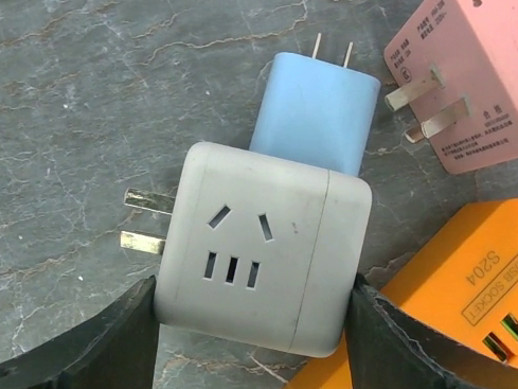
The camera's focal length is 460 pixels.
**Could you tell me the width of the white plug at x=271, y=213?**
about 56 millimeters

